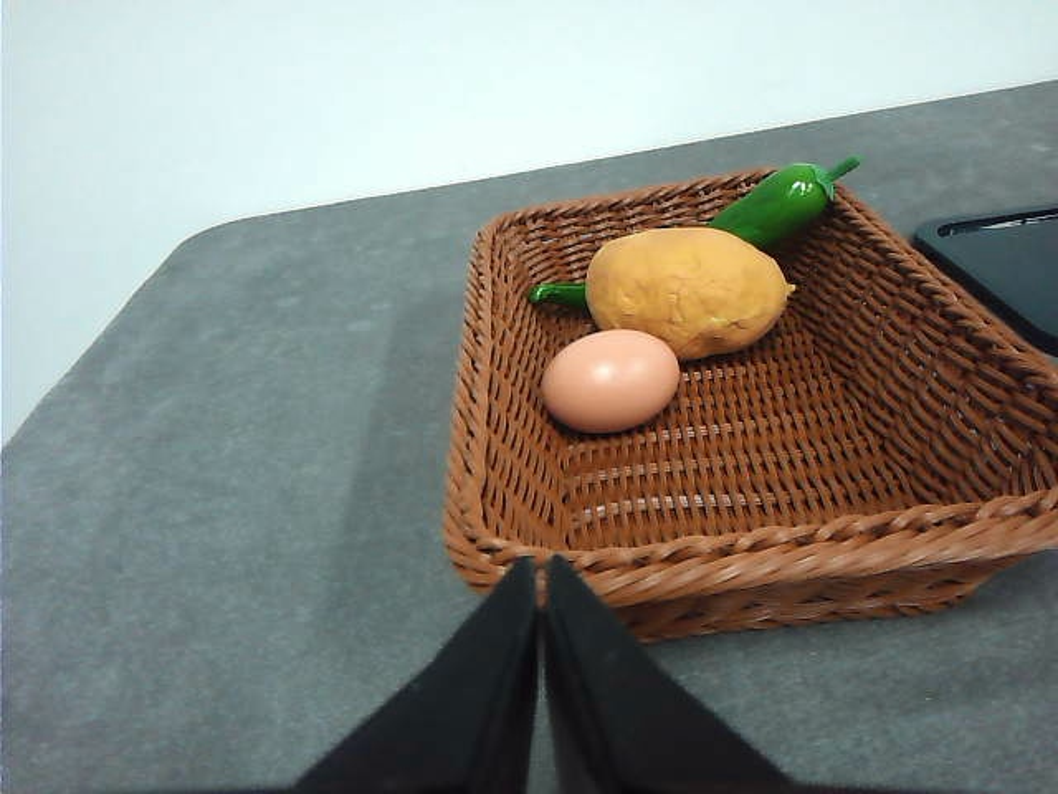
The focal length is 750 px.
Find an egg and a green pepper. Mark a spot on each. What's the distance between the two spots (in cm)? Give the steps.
Egg: at (610, 381), depth ≈ 31.0 cm
Green pepper: at (779, 202), depth ≈ 38.0 cm
Difference in the image plane ≈ 12.9 cm
Depth difference = 38.0 - 31.0 = 7.0 cm
Total distance = √(difference in the image plane² + depth difference²) = √(12.9² + 7.0²) = 14.7 cm
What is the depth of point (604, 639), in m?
0.093
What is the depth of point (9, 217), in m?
0.664
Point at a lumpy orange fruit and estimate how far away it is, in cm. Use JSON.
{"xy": [688, 290], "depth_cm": 33.4}
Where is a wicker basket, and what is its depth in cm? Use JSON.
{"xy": [924, 414], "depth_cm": 27.8}
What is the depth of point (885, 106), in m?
0.700
